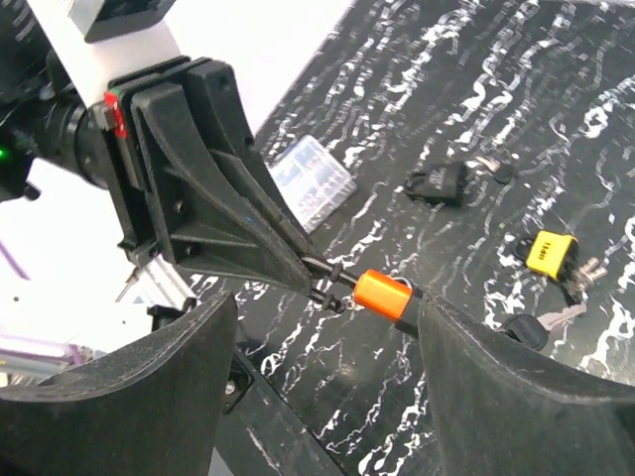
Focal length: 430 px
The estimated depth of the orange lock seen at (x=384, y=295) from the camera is 208 millimetres.
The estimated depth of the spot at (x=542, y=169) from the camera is 527 millimetres.
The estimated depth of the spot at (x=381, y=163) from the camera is 673 millimetres.
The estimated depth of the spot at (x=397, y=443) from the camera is 484 millimetres.
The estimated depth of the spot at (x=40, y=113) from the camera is 240 millimetres.
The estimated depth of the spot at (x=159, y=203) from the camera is 216 millimetres.
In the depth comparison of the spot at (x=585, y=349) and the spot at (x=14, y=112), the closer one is the spot at (x=14, y=112).
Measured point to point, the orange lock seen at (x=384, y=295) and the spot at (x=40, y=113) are 210 millimetres apart.
